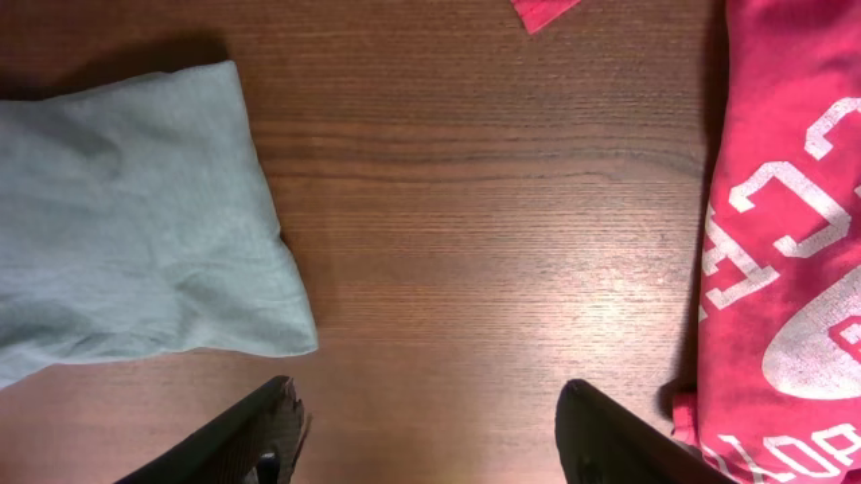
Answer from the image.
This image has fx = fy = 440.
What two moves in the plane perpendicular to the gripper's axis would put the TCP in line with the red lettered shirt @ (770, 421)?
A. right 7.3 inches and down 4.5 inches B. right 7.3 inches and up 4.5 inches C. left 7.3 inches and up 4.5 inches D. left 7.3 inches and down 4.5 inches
A.
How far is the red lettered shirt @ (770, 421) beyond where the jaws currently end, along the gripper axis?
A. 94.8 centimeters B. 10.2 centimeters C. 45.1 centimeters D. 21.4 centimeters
B.
